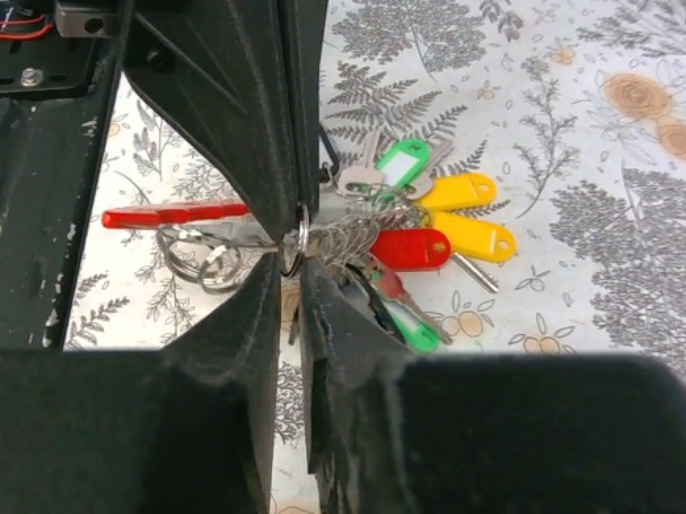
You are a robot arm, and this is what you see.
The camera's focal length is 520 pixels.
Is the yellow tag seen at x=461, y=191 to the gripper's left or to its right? right
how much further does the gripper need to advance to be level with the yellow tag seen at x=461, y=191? 4.1 inches
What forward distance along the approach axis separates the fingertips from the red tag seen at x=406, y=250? 2.6 inches
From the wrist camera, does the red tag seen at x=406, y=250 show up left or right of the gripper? right
